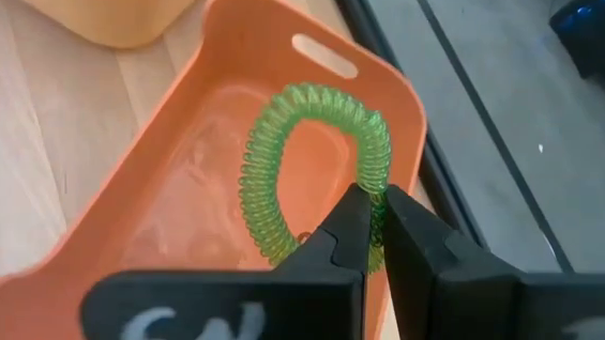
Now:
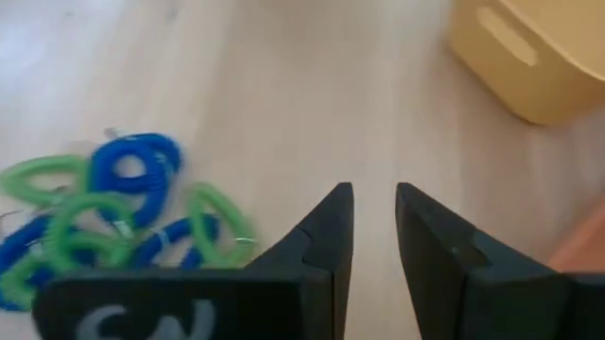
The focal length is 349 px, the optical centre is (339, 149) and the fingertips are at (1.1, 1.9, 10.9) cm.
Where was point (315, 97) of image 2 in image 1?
out of view
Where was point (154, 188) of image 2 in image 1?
out of view
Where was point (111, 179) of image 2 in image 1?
out of view
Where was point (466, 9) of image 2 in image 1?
out of view
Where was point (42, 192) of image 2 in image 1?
out of view
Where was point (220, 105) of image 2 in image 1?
out of view
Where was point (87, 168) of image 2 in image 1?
out of view
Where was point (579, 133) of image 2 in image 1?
[174, 47]
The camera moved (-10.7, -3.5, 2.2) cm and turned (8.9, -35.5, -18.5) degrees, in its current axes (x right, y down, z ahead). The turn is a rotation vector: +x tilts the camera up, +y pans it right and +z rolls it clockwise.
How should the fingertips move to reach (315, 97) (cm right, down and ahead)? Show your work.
In image 1: out of view, so can't triangulate
Depth ~ 26.1 cm
Right of the camera = (x - centre x) * depth / focal length = (315 - 339) * 26.1 / 349 = -1.8 cm
Down from the camera = (y - centre y) * depth / focal length = (97 - 149) * 26.1 / 349 = -3.9 cm
Offset = (right, down, depth) - fingertips = (-1.8, -3.9, 26.1) - (1.1, 1.9, 10.9) = (-2.9, -5.8, 15.2) cm
Is that point where the fingertips would close? no
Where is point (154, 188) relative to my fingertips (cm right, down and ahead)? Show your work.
In image 1: out of view, so can't triangulate
Depth ~ 22.1 cm
Right of the camera = (x - centre x) * depth / focal length = (154 - 339) * 22.1 / 349 = -11.7 cm
Down from the camera = (y - centre y) * depth / focal length = (188 - 149) * 22.1 / 349 = 2.5 cm
Offset = (right, down, depth) - fingertips = (-11.7, 2.5, 22.1) - (1.1, 1.9, 10.9) = (-12.8, 0.6, 11.2) cm
Is that point where the fingertips would close? no
